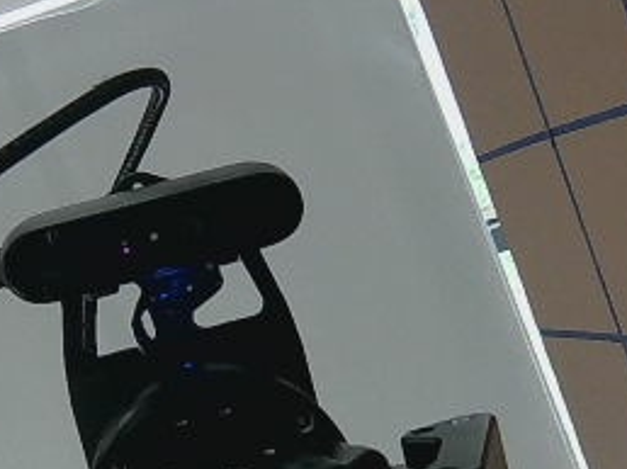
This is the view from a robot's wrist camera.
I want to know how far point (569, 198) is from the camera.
4.2 feet
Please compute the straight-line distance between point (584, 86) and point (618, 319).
0.9 feet
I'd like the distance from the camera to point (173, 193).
1.0 feet
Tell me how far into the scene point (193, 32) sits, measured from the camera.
8.0 feet
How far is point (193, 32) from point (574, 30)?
4.7 feet
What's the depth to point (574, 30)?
3.7 feet
